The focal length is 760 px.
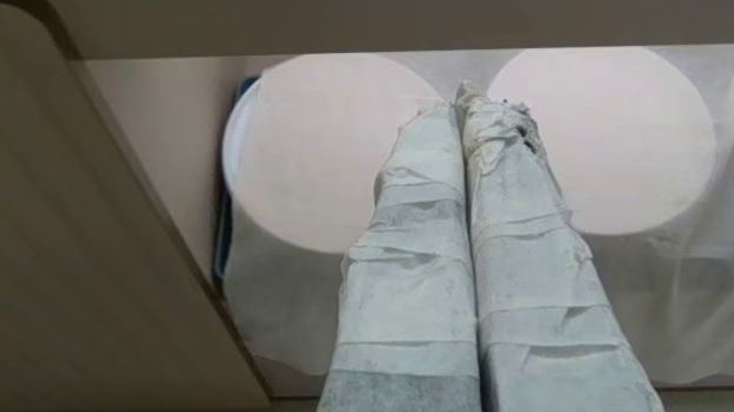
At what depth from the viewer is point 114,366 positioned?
92.9 centimetres

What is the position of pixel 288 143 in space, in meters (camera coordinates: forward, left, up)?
(0.783, 0.081, 0.065)

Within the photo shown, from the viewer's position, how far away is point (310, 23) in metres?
0.413

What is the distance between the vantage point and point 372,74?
81.9 centimetres

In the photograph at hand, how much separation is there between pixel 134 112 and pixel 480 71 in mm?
403

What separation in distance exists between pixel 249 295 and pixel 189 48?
0.381 metres

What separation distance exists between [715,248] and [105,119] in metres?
0.572

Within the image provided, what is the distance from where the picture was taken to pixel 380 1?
392mm

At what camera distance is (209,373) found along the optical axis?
0.958m

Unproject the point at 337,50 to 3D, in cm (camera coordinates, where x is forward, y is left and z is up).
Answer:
(44.0, 1.8, 9.1)

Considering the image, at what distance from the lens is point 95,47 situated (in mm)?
439

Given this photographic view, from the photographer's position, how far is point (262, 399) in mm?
1055

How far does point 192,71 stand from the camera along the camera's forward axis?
2.308 ft

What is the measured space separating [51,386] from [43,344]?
175 millimetres

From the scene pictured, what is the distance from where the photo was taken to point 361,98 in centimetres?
80.7

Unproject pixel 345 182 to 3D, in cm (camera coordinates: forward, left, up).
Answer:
(76.0, 2.2, 2.4)

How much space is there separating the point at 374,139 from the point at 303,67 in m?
0.122
